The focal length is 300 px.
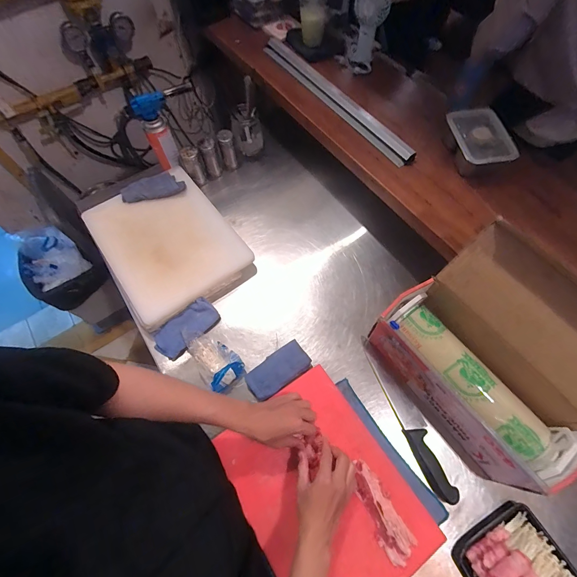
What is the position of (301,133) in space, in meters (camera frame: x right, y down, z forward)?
(0.044, -0.511, 1.018)

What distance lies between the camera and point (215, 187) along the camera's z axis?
93.8 centimetres

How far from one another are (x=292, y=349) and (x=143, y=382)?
0.33m

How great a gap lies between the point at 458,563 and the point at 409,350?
1.237 feet

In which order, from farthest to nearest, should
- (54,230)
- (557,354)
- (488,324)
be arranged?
(54,230) > (488,324) > (557,354)

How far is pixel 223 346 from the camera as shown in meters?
0.68

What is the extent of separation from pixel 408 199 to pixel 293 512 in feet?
2.21

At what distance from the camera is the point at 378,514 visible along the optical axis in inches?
21.11

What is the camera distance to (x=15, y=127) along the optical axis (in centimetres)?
102.4

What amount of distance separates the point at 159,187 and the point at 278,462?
0.75 metres

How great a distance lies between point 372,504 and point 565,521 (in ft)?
1.12

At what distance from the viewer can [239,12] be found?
0.95m

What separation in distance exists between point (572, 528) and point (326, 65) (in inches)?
47.51

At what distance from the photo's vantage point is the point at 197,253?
2.635ft

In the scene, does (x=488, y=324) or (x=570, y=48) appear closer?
(x=488, y=324)

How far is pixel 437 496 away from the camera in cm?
55.5

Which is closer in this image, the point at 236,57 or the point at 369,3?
the point at 369,3

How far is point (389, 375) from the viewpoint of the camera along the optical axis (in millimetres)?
662

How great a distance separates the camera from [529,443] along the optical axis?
1.638 ft

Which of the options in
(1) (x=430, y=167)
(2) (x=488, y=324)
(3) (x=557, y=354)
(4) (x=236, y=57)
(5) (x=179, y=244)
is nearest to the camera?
(3) (x=557, y=354)

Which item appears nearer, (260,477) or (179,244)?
(260,477)

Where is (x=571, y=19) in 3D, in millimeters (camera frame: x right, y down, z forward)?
(731, -694, 788)

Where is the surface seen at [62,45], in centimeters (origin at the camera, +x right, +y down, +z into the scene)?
(-72.8, -78.4, 101.6)
